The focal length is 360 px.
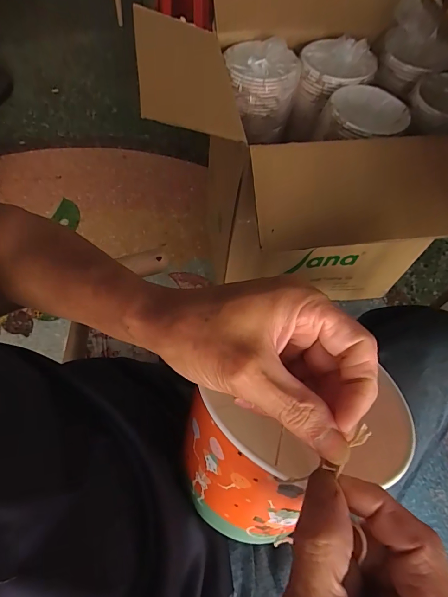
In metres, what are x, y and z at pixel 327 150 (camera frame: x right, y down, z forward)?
(0.178, -0.256, 0.659)

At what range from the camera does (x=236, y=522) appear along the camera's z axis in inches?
10.37

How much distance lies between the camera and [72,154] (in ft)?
5.018

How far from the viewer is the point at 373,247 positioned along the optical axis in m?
0.994

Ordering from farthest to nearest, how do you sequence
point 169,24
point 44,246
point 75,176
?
point 75,176 > point 169,24 > point 44,246

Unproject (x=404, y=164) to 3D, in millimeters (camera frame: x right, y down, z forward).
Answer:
(314, -232, 672)

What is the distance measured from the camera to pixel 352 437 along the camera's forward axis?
175 mm

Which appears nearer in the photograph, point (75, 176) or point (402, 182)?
point (402, 182)

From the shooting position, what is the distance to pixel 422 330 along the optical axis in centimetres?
42.2

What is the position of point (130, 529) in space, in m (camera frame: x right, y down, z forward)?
(-0.067, 0.166, 0.240)

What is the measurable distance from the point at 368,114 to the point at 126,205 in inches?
37.33

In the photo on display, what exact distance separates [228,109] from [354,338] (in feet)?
2.690

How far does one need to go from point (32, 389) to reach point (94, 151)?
1551mm

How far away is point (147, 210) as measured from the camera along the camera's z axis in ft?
4.730

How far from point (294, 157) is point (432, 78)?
0.387m

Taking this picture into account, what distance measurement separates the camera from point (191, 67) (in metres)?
0.831

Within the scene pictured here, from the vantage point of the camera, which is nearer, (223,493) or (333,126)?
(223,493)

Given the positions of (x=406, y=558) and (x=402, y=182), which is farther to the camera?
(x=402, y=182)

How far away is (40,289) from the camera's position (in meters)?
0.279

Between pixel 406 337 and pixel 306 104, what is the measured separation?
2.086ft

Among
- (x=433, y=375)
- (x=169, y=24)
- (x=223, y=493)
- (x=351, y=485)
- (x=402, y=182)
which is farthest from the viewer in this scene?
(x=169, y=24)

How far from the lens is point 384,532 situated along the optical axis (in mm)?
157

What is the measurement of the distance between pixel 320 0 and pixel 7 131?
1.397 m
